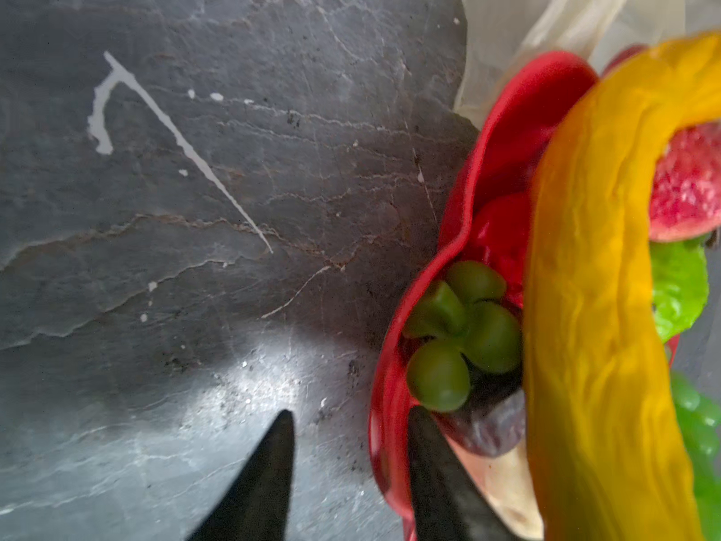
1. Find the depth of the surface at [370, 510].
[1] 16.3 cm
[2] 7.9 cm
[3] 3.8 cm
[1] 16.3 cm
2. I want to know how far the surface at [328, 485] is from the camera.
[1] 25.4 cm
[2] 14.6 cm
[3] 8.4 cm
[2] 14.6 cm
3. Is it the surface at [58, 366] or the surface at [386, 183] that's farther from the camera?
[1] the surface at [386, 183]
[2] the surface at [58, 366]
[1] the surface at [386, 183]
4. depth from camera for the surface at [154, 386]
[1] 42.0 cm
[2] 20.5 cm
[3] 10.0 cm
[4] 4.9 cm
[3] 10.0 cm
